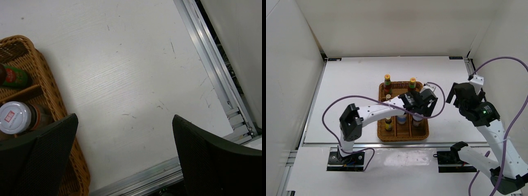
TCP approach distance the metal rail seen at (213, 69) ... 24.0cm
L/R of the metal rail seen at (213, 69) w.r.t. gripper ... Right
